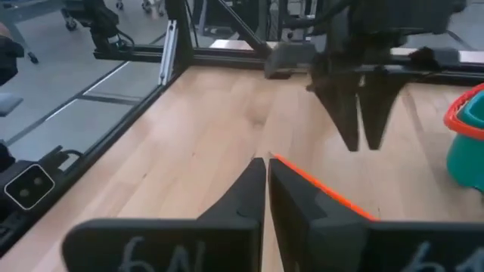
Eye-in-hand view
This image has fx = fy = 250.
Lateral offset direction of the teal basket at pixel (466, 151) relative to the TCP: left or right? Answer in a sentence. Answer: To center on the teal basket at pixel (466, 151), the arm must translate right.
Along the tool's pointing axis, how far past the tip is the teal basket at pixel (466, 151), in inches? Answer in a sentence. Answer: Ignoring sideways offset, the teal basket at pixel (466, 151) is ahead of the fingertips along the approach axis by 7 in.
